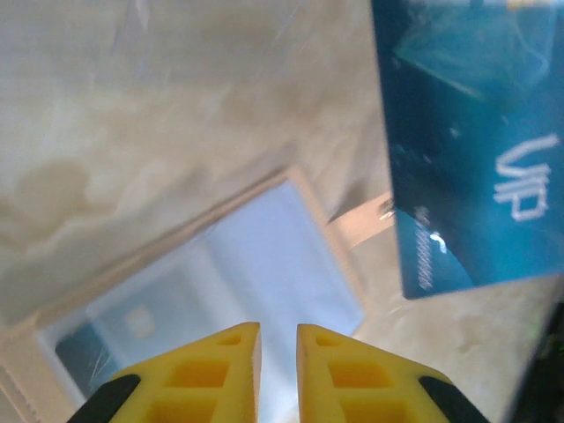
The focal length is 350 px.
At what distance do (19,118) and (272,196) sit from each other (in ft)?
0.39

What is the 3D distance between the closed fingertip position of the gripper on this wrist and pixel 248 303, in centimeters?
7.6

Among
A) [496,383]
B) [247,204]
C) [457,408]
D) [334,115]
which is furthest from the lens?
[496,383]

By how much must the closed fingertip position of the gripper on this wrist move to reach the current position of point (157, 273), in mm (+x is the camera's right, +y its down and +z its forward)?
(-52, -9, 57)

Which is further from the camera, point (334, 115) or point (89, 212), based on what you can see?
point (334, 115)

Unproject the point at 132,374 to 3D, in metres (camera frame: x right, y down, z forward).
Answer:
(-0.027, 0.030, 0.064)

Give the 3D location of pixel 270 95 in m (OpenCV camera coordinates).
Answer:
(-0.003, -0.074, 0.215)

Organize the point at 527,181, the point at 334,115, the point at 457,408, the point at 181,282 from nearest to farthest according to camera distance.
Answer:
the point at 457,408 → the point at 527,181 → the point at 181,282 → the point at 334,115

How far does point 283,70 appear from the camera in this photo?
0.740 ft

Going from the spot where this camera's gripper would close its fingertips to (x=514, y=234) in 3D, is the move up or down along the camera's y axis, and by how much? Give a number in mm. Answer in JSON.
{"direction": "up", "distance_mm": 29}

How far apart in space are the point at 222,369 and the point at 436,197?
0.06 m

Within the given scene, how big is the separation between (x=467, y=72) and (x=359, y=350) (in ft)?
0.20

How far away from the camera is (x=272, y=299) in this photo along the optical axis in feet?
0.58

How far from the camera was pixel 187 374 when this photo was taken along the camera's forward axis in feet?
0.23

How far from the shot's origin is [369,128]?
26.7cm

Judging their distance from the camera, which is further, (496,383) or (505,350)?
(505,350)

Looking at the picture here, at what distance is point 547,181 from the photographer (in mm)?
79

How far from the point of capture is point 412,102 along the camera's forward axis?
2.84 inches

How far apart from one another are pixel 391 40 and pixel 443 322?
252 mm

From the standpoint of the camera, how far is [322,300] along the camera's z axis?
194mm

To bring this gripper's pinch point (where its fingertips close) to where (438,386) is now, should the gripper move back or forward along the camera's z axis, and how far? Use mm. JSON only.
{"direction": "back", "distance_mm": 33}

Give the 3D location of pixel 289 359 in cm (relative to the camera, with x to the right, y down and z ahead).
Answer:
(0.7, 7.3, 17.3)

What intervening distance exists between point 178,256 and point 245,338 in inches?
3.43

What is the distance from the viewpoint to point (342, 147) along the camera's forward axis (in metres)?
0.24

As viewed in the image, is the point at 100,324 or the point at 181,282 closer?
the point at 100,324

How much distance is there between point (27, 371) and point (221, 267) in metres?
0.08

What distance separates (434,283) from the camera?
9.5 centimetres
